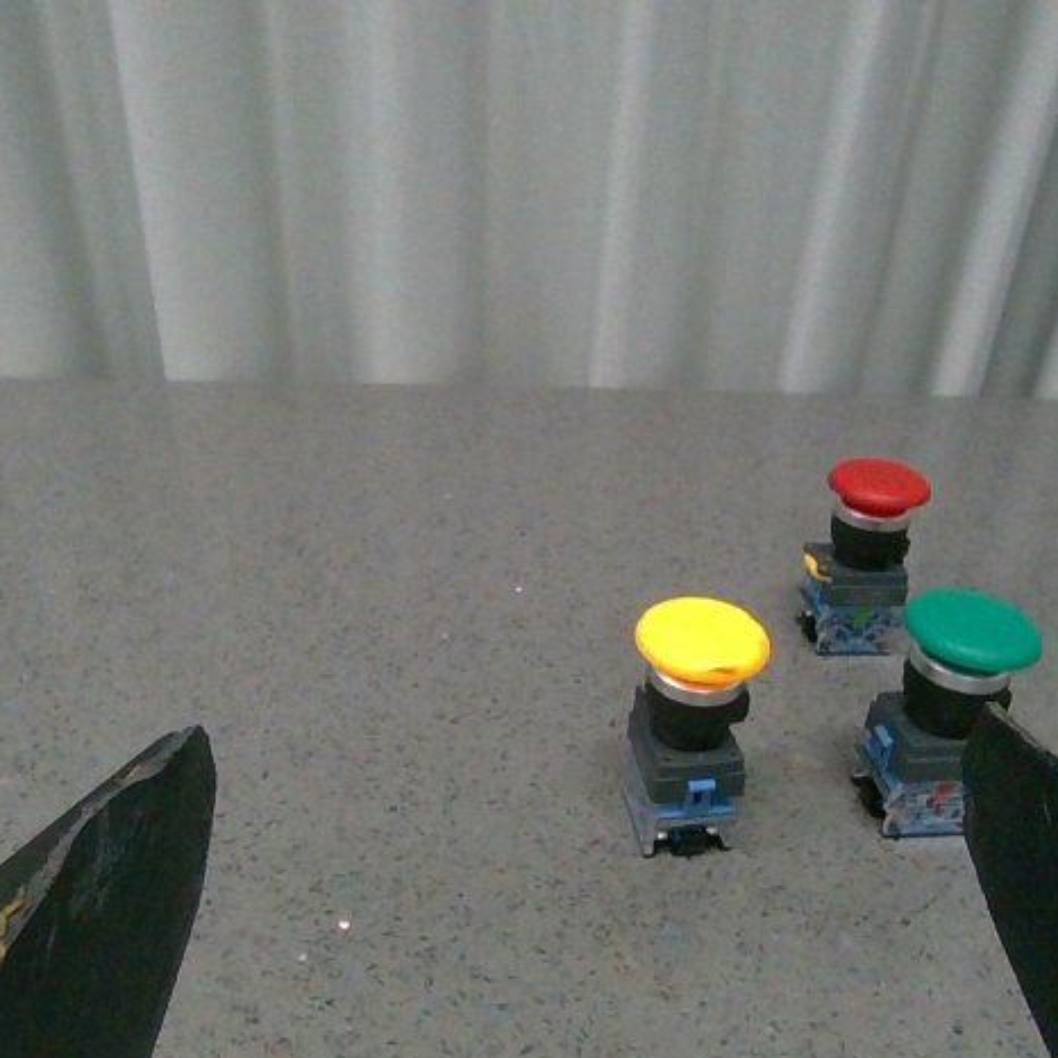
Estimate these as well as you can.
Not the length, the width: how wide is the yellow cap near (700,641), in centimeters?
roughly 3.8 centimeters
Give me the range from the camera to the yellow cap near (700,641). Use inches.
roughly 10.2 inches
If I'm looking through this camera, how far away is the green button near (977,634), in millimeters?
roughly 260 millimeters
